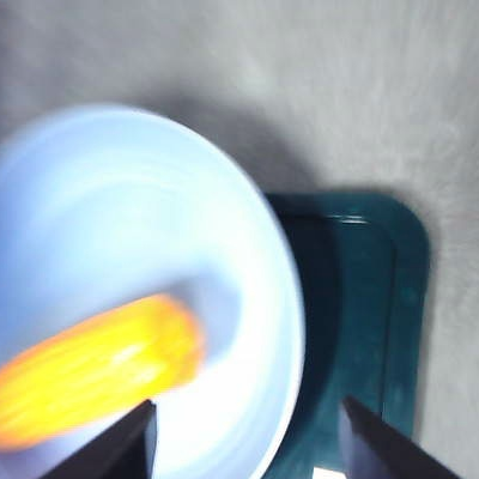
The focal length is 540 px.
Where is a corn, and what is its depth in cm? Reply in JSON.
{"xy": [89, 369], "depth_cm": 23.0}
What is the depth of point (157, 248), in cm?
26.8
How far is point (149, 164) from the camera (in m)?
0.254
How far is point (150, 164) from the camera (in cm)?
25.4
